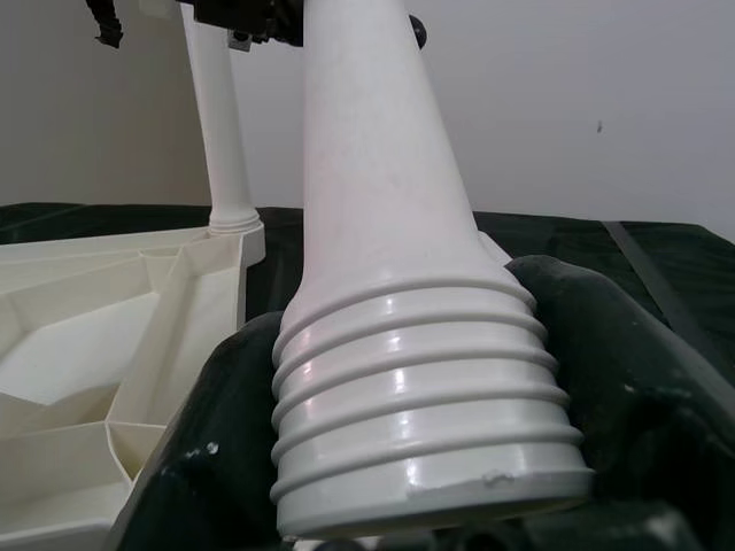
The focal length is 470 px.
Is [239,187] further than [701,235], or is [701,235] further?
[701,235]

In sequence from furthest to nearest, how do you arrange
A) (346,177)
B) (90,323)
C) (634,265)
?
(634,265), (90,323), (346,177)

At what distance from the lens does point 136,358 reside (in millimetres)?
250

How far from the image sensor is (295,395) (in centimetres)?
6.1

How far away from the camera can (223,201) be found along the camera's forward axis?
1.429 ft

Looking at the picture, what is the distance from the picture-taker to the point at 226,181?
43.0cm

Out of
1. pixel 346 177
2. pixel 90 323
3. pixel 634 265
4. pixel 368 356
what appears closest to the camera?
pixel 368 356

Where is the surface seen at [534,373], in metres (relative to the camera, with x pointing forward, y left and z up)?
(0.061, -0.022, -0.013)

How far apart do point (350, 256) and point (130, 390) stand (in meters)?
0.196

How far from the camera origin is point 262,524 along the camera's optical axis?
0.201ft

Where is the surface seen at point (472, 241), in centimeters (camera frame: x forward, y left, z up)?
(7.4, -1.6, 0.5)

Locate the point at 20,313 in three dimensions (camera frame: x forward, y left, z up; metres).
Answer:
(0.314, 0.238, -0.029)

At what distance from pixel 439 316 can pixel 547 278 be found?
2.4 cm

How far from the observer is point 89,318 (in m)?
0.344

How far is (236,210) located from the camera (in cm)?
44.0

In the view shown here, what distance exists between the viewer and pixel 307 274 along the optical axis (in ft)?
0.251

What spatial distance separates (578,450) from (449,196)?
0.141 ft

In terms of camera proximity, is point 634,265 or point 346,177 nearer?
point 346,177

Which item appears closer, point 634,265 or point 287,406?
point 287,406

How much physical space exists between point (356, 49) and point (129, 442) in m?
0.176

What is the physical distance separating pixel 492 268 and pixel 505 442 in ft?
0.082

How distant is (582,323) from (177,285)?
0.353 m

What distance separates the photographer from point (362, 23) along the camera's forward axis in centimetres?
10.4
